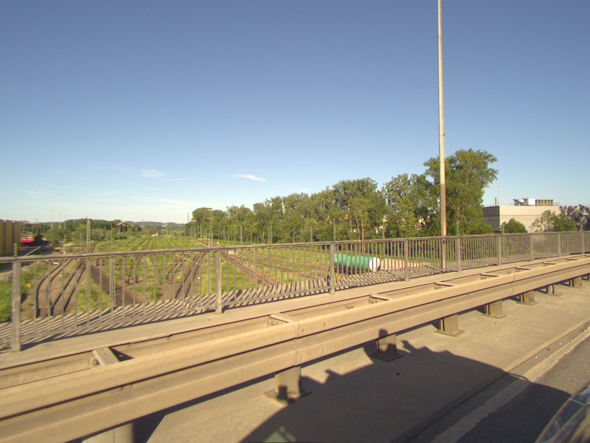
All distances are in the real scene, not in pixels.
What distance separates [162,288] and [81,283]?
17.4 m

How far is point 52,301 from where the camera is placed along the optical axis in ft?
168

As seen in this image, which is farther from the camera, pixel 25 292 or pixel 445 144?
pixel 25 292

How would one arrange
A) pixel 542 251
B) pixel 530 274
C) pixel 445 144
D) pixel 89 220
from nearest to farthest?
1. pixel 530 274
2. pixel 445 144
3. pixel 542 251
4. pixel 89 220

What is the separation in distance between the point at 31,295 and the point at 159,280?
21.2 meters

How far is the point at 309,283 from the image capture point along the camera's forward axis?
2596 inches

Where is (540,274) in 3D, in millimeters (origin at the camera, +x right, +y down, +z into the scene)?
(3892, 818, 5924)

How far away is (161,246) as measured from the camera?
502 centimetres

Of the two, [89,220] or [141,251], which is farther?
[89,220]

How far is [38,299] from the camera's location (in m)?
52.1

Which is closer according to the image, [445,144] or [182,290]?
[445,144]

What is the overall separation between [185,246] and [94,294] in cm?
5604

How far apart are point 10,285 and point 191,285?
3054cm

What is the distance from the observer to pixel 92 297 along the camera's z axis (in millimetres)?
51910

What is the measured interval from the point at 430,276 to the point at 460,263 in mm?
3492

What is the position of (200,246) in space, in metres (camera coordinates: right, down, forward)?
(-1.38, 0.35, 5.27)

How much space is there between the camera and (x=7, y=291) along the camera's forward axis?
178ft

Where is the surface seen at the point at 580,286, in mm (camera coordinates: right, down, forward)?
(5952, 1304, 7785)

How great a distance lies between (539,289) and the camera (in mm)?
7441

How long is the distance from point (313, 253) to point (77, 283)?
7425 centimetres

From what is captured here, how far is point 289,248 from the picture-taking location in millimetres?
6415

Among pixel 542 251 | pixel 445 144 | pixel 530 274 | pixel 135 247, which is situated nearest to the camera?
pixel 135 247

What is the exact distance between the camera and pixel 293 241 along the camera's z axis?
6.44 metres
